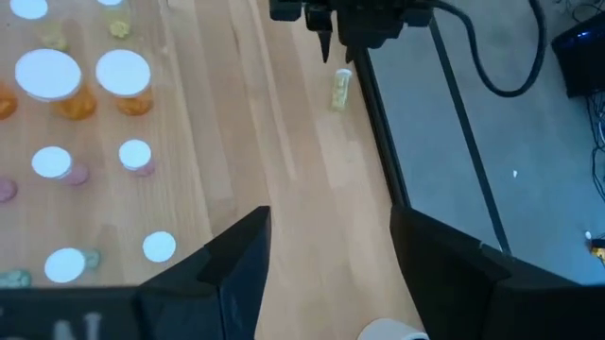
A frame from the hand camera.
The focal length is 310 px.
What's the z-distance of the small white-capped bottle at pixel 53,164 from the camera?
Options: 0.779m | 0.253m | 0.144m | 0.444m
0.253m

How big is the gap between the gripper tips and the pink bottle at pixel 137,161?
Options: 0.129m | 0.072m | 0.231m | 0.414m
0.231m

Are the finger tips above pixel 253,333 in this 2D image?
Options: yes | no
yes

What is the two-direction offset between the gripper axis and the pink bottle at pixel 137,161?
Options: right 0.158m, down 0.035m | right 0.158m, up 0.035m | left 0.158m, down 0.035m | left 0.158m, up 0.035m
left 0.158m, down 0.035m

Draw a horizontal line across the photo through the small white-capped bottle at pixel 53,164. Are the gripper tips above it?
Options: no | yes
no

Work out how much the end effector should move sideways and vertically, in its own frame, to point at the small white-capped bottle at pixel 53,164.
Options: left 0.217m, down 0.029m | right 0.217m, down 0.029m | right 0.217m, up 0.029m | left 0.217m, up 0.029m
left 0.217m, down 0.029m

